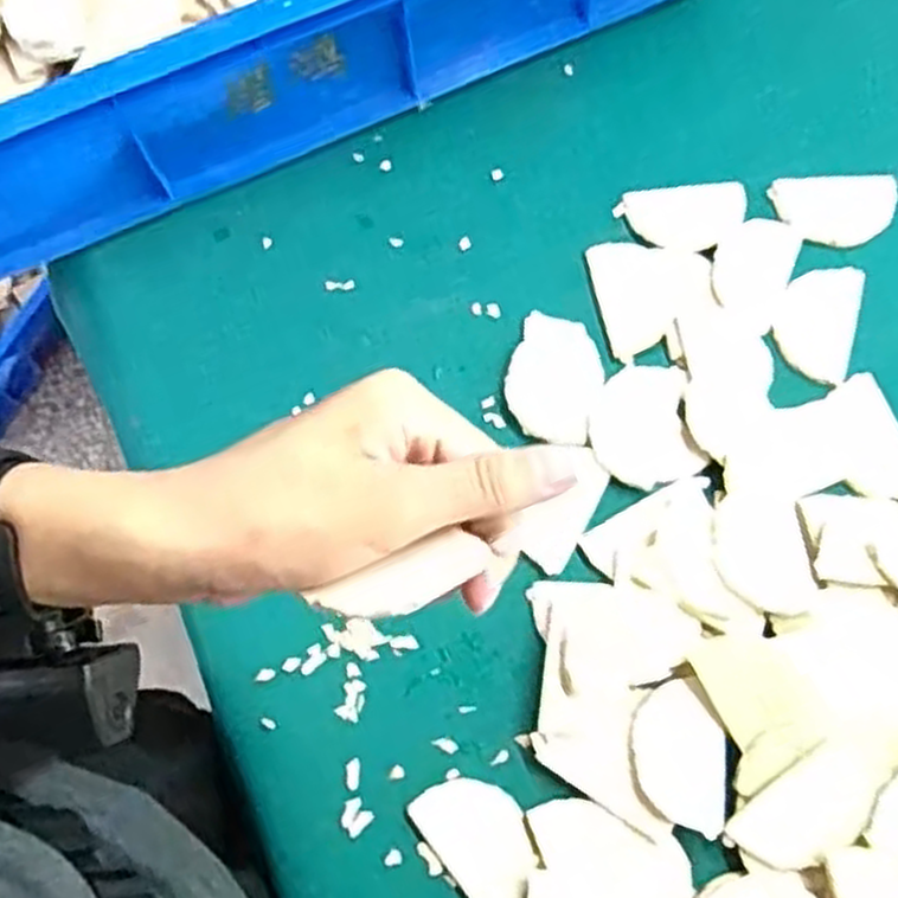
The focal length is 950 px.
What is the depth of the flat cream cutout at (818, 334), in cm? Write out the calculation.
Opposite edges: (831, 268), (830, 386)
Real size ≈ 6.7 cm
Size in pixels = √((831 - 830)² + (386 - 268)²) = 118 px
Distance = focal length × real size / size in pixels = 950 × 6.7 / 118 = 53.9 cm
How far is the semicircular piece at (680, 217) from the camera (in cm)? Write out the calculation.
Opposite edges: (613, 213), (746, 201)
Real size ≈ 7.9 cm
Size in pixels = √((746 - 613)² + (213 - 201)²) = 134 px
Distance = focal length × real size / size in pixels = 950 × 7.9 / 134 = 56.0 cm
